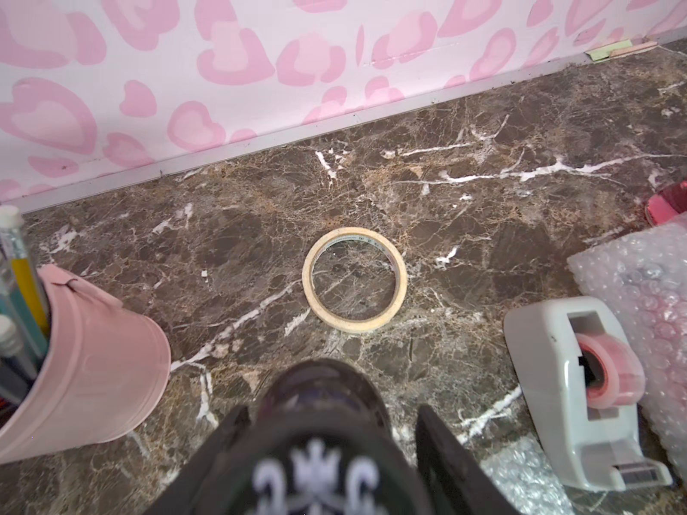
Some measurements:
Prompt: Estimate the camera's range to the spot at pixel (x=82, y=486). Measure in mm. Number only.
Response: 197

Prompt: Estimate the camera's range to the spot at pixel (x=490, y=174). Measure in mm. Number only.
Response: 318

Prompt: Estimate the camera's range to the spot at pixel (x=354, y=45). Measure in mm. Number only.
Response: 300

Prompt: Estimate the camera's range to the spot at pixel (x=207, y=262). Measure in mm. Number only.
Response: 265

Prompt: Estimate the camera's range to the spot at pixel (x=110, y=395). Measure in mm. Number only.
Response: 168

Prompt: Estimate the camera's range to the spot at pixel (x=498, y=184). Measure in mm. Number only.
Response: 313

